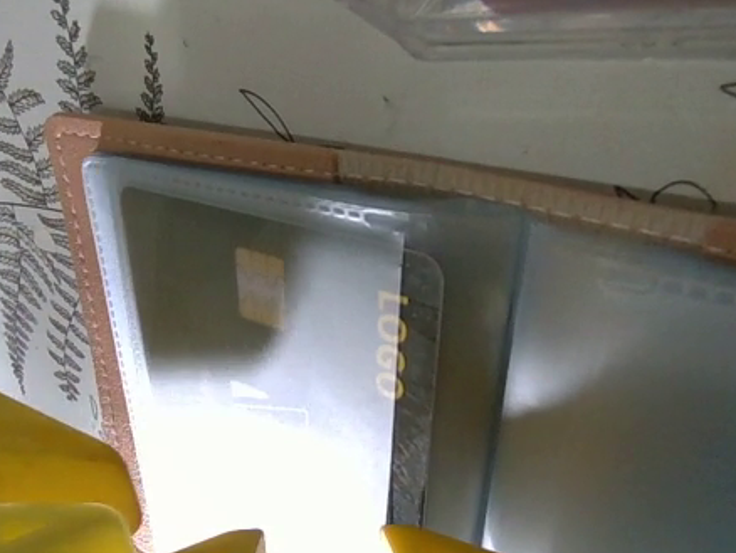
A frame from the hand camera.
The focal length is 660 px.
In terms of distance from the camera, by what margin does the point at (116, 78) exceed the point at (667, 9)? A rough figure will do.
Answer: The point at (116, 78) is 4 cm farther back.
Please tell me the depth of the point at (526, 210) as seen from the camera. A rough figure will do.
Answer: It's 8 cm away.
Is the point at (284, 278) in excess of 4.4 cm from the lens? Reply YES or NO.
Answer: YES
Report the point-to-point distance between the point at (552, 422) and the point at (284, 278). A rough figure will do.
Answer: 4 cm or so.
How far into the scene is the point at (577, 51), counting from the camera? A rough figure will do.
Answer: 7 cm from the camera.
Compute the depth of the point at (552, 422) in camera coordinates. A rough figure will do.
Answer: Around 8 cm.
